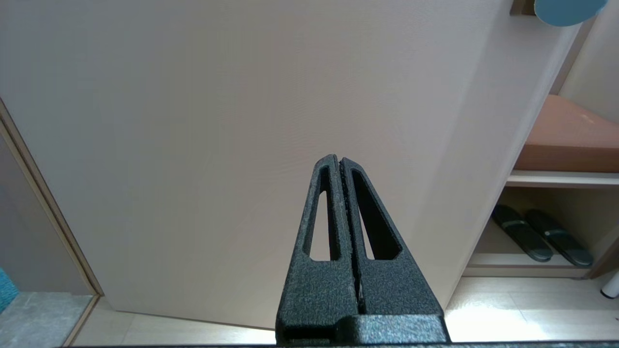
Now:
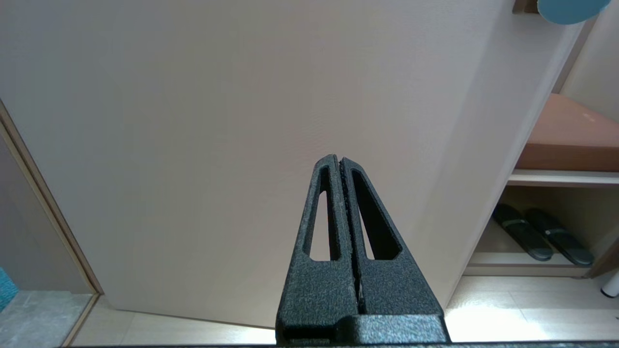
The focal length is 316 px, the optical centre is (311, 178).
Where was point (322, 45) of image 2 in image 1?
[322, 47]
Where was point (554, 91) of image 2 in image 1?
[552, 92]
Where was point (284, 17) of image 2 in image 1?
[283, 19]
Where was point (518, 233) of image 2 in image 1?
[518, 234]
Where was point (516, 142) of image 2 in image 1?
[515, 143]
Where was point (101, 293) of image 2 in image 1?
[101, 294]
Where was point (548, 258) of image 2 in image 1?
[548, 259]
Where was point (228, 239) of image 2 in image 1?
[228, 239]
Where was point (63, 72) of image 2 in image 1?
[64, 74]
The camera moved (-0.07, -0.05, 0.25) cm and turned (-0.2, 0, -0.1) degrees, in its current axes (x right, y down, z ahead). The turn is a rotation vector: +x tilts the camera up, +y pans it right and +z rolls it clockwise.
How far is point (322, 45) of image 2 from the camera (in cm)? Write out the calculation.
Same point in image 1: (322, 47)
Lens distortion: small
Without the rotation = (322, 47) rotated by (0.2, 0, 0.1) degrees = (322, 46)
Disparity in y = 46 - 45 = 1 px, too small to triangulate
Estimated depth ≈ 47.9 cm
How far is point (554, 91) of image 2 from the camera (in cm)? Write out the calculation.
Same point in image 1: (552, 92)
Lens distortion: small
Without the rotation = (552, 92) rotated by (0.2, 0, 0.1) degrees = (552, 91)
Disparity in x = 552 - 554 = -2 px, too small to triangulate
Estimated depth ≈ 126.2 cm
